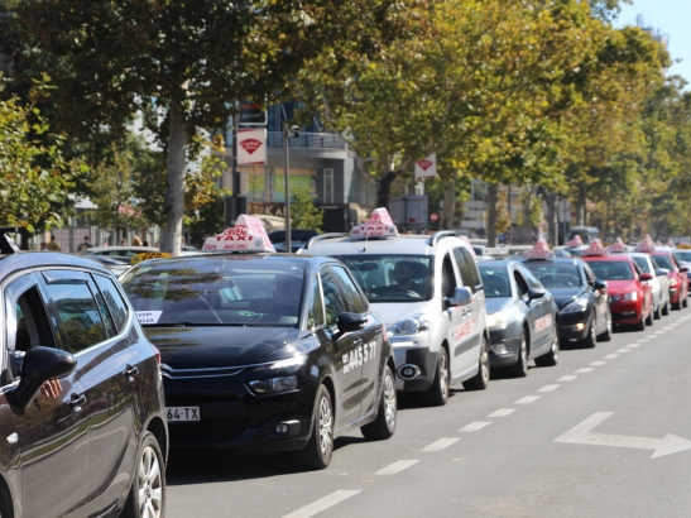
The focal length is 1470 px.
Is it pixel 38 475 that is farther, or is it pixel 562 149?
pixel 562 149

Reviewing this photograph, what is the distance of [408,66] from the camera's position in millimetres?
38596

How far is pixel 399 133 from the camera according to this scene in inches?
1511

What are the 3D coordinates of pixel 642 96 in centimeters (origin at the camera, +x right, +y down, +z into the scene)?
(1295, -708, 6423)

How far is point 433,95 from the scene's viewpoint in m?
39.0

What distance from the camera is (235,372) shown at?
31.1ft

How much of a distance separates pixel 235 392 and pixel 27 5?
57.0 feet

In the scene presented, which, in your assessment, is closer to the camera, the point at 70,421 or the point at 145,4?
the point at 70,421

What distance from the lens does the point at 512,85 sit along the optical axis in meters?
41.5

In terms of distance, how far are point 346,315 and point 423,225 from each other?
32786 mm

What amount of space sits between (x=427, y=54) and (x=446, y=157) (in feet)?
11.3

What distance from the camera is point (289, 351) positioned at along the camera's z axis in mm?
9698

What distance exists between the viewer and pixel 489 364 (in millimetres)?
17750

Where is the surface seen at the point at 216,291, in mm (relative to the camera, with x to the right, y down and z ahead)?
(-949, 237, 10790)

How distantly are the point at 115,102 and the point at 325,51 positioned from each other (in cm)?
381

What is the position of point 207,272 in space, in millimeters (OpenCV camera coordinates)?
(-1041, 100, 11070)

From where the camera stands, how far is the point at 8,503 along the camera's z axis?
532cm

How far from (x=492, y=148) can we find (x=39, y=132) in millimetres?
20447

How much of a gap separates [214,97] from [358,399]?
1507cm

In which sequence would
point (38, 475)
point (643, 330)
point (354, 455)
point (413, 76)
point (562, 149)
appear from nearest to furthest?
point (38, 475) → point (354, 455) → point (643, 330) → point (413, 76) → point (562, 149)

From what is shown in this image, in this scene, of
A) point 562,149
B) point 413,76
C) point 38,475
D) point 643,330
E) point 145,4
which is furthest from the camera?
point 562,149

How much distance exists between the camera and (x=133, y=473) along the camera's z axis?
272 inches

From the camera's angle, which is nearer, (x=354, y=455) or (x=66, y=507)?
(x=66, y=507)
